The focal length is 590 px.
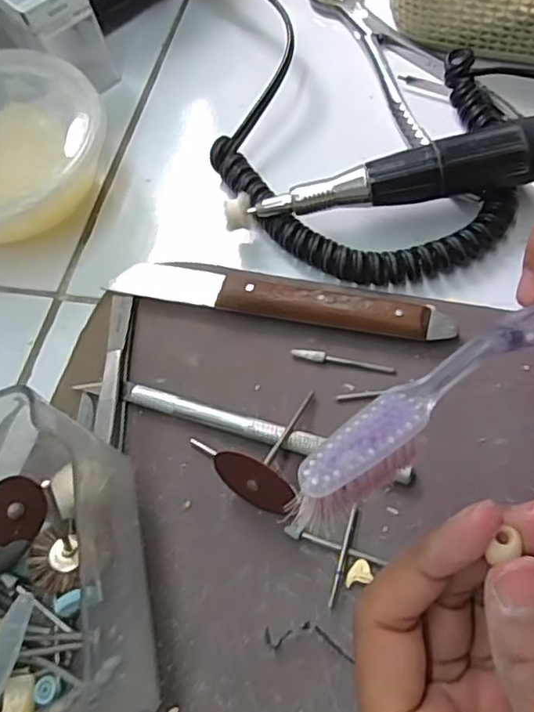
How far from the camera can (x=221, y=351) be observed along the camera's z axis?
26.1 centimetres

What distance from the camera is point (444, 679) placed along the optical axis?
174 mm

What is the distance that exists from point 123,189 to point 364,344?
15.0 centimetres

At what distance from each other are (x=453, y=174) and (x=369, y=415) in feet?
0.489

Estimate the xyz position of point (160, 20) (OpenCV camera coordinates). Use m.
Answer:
(-0.063, -0.208, 0.355)

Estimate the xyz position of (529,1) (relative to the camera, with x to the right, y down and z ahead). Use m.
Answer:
(0.131, -0.177, 0.261)

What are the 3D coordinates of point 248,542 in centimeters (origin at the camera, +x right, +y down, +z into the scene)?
(-0.4, 6.6, 22.9)

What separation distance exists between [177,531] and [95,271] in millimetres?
128

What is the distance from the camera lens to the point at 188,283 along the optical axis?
10.60 inches

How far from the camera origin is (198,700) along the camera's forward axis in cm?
21.2

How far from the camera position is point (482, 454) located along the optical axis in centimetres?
22.5

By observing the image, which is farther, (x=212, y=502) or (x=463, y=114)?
(x=463, y=114)

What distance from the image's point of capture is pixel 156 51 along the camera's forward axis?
0.351 metres

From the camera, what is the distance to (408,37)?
12.24 inches

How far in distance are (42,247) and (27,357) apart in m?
0.056

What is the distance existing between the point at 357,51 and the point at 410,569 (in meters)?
0.287

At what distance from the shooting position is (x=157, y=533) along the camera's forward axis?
23.6 cm

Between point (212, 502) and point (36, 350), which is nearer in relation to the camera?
point (212, 502)

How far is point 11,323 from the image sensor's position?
28.8 cm

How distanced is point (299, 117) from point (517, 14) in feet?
0.409
